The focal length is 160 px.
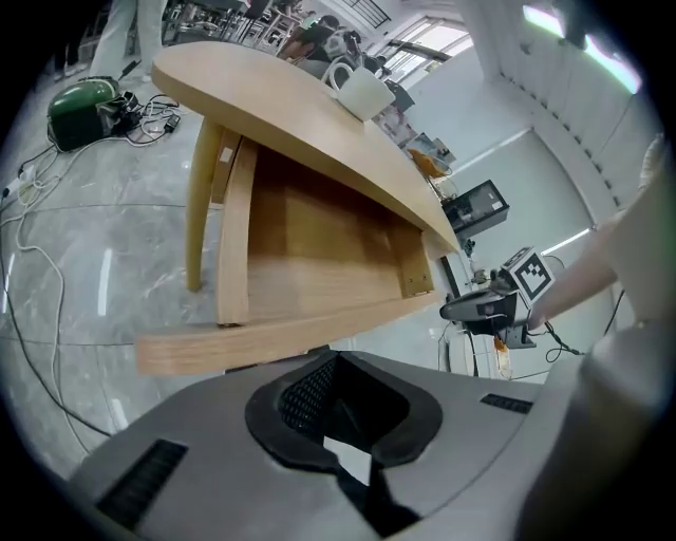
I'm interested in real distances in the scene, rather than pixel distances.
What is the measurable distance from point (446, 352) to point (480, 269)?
1395mm

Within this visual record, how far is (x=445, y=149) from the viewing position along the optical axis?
202.3 cm

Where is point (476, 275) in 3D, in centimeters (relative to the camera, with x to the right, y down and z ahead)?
(197.6, 12.0, 185.9)

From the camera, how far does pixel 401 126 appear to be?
7.264 ft

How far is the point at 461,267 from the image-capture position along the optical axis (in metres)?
2.036

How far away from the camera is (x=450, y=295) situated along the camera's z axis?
1825mm

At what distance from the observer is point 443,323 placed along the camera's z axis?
143.0cm

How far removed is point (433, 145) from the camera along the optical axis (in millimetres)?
1794

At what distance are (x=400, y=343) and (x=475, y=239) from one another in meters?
2.291

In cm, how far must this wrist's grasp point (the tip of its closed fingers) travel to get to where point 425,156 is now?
223.0

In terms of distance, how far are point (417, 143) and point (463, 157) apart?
2.776 feet

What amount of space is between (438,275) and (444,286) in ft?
0.589

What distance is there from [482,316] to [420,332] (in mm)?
1054

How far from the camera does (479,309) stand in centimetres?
19.1

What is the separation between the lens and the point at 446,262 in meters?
2.218

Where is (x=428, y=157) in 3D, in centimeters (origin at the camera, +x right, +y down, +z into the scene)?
(106.3, -130.9, 152.9)

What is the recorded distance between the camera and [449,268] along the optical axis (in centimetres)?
217.2

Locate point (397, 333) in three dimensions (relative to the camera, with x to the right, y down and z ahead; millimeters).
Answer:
(351, 402, 882)

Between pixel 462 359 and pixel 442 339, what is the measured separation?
0.265 m
